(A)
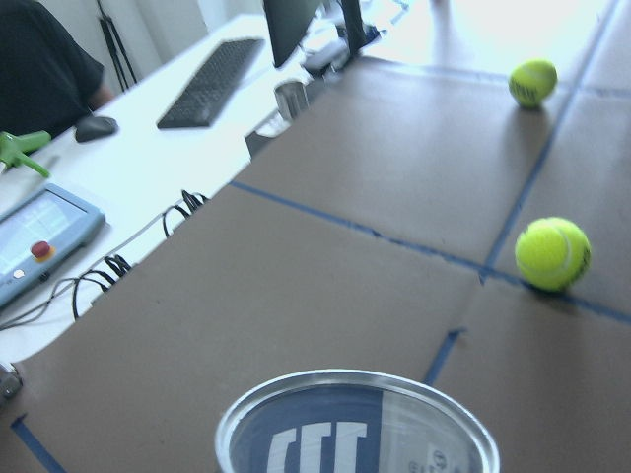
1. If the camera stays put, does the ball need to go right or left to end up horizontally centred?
left
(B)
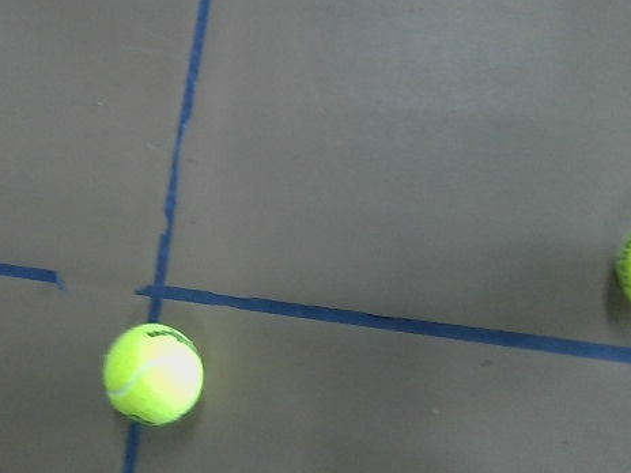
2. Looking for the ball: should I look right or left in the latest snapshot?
left
